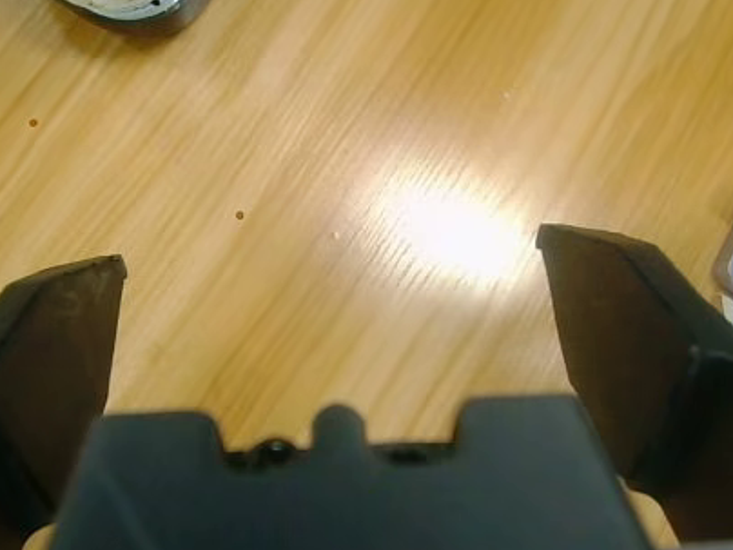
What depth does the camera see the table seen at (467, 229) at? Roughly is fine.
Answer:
267 millimetres
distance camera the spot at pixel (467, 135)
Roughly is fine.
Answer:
273 millimetres
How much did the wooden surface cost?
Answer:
I can't tell its price from the photo.
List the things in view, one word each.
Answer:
Gripper, surface, reflection, spots
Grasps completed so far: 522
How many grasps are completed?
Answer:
522 grasps
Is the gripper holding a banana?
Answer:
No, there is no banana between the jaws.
